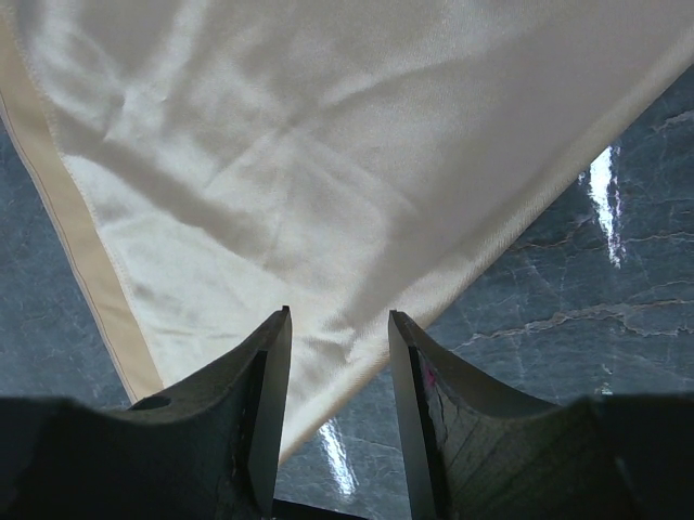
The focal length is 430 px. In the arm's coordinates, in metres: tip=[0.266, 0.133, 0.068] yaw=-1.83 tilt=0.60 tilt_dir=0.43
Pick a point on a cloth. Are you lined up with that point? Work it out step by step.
Cloth: at (236, 159)
Going straight down, the gripper lands at: (389, 260)
Gap right in the picture ≈ -0.078 m
Gap up in the picture ≈ 0.041 m
Picture right, in the arm's axes = (cos(yaw), sin(yaw)) = (cos(-1.83), sin(-1.83)) = (-0.256, -0.967)
Picture up, in the arm's axes = (-sin(yaw), cos(yaw)) = (0.967, -0.256)
Move = gap right * picture right + gap up * picture up = -0.078 * (-0.256, -0.967) + 0.041 * (0.967, -0.256) = (0.060, 0.065) m
New position = tip + move = (0.266, 0.133) + (0.060, 0.065) = (0.326, 0.198) m
Length of the move = sqrt(0.060^2 + 0.065^2) = 0.088 m
Lined up (within 0.02 m)? 0.088 >= 0.02, so no
